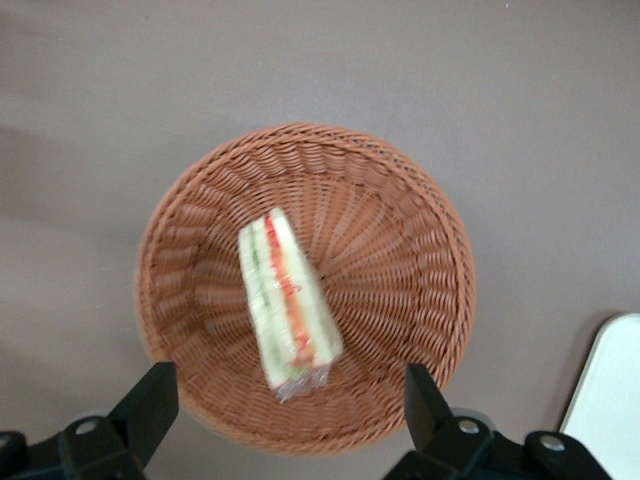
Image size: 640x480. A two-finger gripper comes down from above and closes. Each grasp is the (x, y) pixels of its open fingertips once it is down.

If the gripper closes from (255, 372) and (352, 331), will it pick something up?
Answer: Yes

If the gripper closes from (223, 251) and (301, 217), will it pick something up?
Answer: No

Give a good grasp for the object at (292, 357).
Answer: [[240, 319], [327, 280]]

